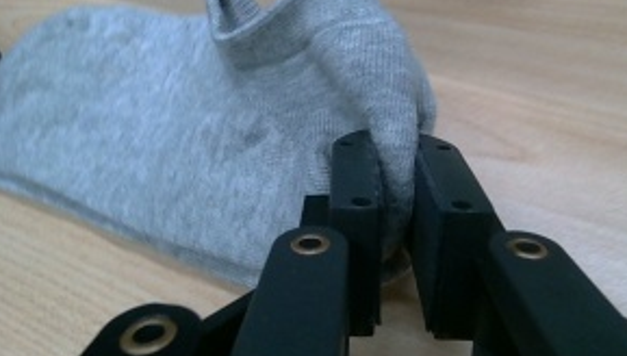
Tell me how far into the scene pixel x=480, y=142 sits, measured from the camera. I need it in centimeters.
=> The depth is 12.7 centimeters.
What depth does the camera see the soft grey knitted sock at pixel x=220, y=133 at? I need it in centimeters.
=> Somewhere near 13.5 centimeters.
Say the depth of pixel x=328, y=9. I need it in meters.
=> 0.112 meters.
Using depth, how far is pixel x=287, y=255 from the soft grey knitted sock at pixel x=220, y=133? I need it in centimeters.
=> My estimate is 7.4 centimeters.
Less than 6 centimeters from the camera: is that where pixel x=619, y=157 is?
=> Nope.
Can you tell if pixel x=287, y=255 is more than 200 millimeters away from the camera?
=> Nope.
